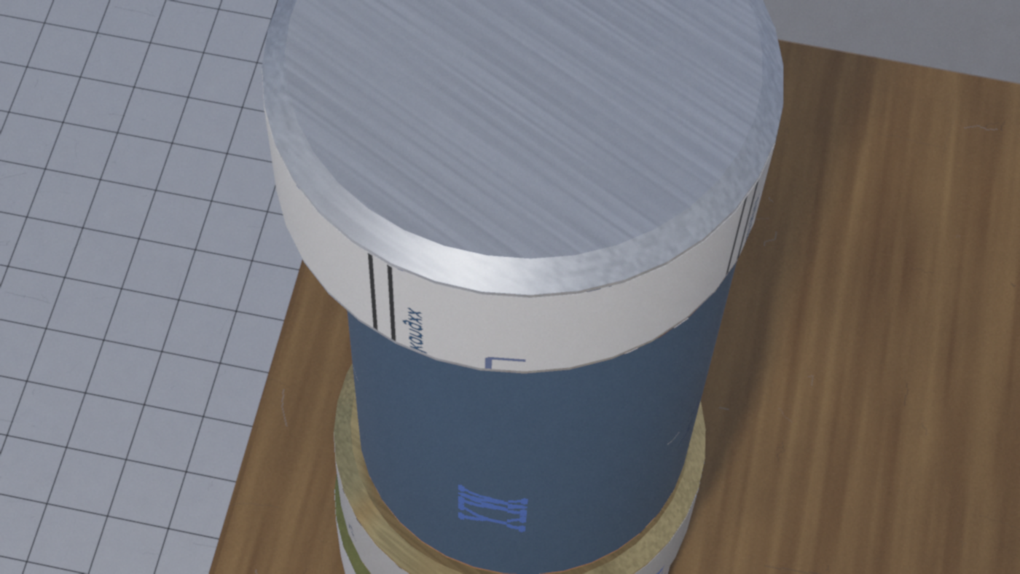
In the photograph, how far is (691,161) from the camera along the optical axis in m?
0.30

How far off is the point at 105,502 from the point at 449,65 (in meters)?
0.98

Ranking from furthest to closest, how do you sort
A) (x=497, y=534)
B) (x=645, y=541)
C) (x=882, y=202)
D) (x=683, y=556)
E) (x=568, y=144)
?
(x=882, y=202) > (x=683, y=556) > (x=645, y=541) > (x=497, y=534) > (x=568, y=144)

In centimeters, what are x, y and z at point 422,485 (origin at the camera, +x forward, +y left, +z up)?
(39.5, 1.8, -4.0)

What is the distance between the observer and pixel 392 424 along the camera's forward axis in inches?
15.00

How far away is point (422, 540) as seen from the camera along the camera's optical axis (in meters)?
0.42

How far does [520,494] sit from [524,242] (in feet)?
0.32

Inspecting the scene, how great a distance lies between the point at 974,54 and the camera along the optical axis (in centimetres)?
81.7

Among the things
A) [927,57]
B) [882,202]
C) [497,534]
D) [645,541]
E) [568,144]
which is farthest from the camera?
[927,57]

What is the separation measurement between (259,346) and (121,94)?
9.08 inches

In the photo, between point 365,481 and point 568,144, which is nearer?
point 568,144

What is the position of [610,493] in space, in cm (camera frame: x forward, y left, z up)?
(38.9, -2.0, -4.1)

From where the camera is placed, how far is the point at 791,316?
0.54 meters

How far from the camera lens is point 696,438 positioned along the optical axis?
0.44m

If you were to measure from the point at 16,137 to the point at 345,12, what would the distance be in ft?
3.65

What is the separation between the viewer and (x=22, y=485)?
1252mm

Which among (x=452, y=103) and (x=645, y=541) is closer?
(x=452, y=103)

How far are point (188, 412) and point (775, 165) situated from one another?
30.84 inches

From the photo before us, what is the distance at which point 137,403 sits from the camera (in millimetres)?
1282

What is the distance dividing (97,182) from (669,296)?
109.9 centimetres

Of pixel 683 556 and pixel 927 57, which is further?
pixel 927 57

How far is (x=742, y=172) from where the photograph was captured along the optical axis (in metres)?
0.31

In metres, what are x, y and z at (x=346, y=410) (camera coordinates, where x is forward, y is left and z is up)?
(0.444, 0.037, -0.028)
